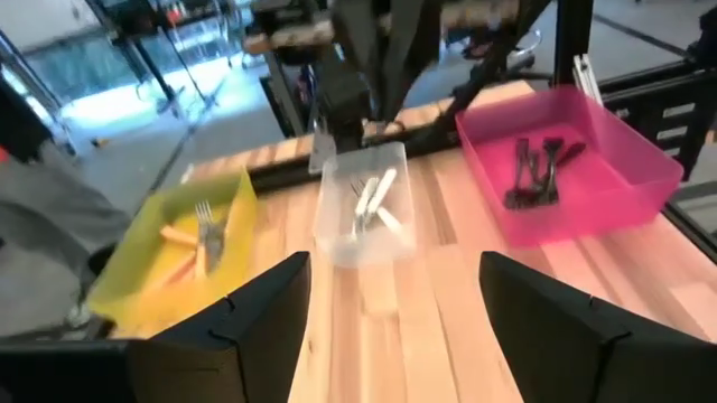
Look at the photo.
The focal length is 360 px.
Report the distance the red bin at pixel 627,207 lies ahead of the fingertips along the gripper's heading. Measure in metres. 0.268 m.
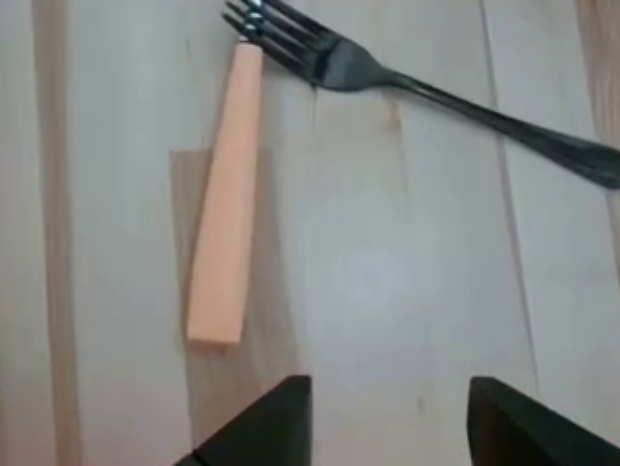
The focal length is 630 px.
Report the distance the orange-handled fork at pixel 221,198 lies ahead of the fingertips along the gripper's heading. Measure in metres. 0.121 m.
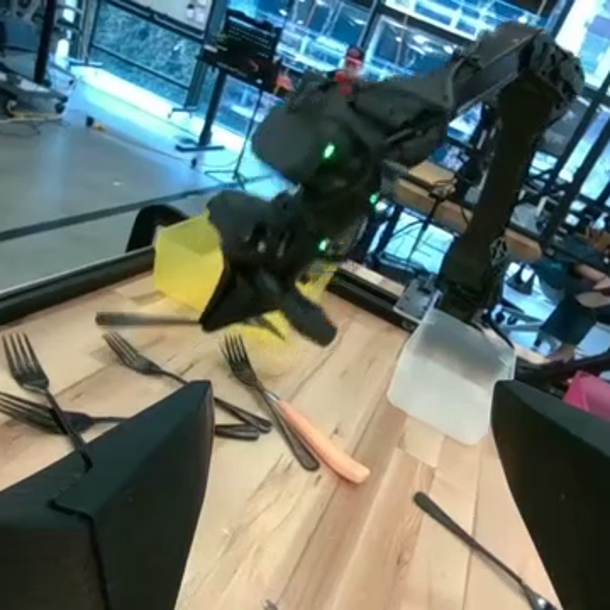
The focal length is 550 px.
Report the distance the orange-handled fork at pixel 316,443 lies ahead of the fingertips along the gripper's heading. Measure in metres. 0.324 m.
